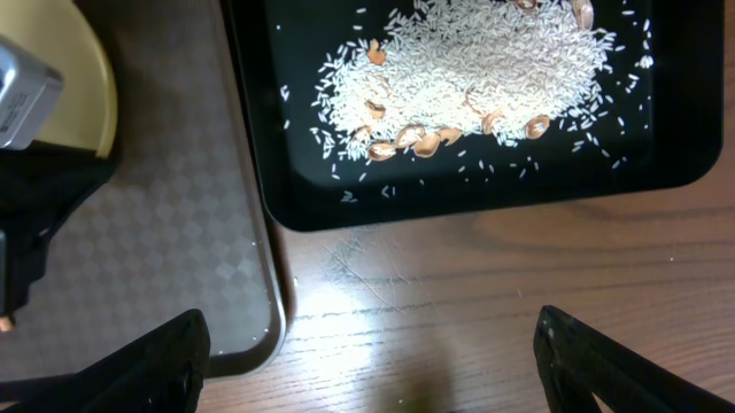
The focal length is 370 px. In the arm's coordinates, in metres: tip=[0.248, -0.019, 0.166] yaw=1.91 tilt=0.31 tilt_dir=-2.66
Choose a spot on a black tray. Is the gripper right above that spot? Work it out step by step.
Black tray: at (670, 150)
Spot straight below the gripper: (375, 227)
Offset right in the image ≈ 0.198 m
Offset up in the image ≈ 0.053 m
Image right, in the arm's axes = (cos(yaw), sin(yaw)) = (cos(1.91), sin(1.91)) = (-0.333, 0.943)
Image up, in the arm's axes = (-sin(yaw), cos(yaw)) = (-0.943, -0.333)
Move = offset right × image right + offset up × image up = 0.198 × (-0.333, 0.943) + 0.053 × (-0.943, -0.333) = (-0.116, 0.169) m
Target = tip + move = (0.248, -0.019) + (-0.116, 0.169) = (0.132, 0.150) m
Distance to move = √((-0.116)² + 0.169²) = 0.205 m
Lined up (within 0.02 m)? 0.205 ≥ 0.02, so no
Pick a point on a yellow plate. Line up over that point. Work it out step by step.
Yellow plate: at (44, 24)
Spot straight below the gripper: (375, 227)
Offset right in the image ≈ -0.236 m
Offset up in the image ≈ 0.139 m
Image right, in the arm's axes = (cos(yaw), sin(yaw)) = (cos(1.91), sin(1.91)) = (-0.333, 0.943)
Image up, in the arm's axes = (-sin(yaw), cos(yaw)) = (-0.943, -0.333)
Move = offset right × image right + offset up × image up = -0.236 × (-0.333, 0.943) + 0.139 × (-0.943, -0.333) = (-0.052, -0.269) m
Target = tip + move = (0.248, -0.019) + (-0.052, -0.269) = (0.196, -0.288) m
Distance to move = √((-0.052)² + (-0.269)²) = 0.274 m
Lined up already (within 0.02 m)? 0.274 ≥ 0.02, so no
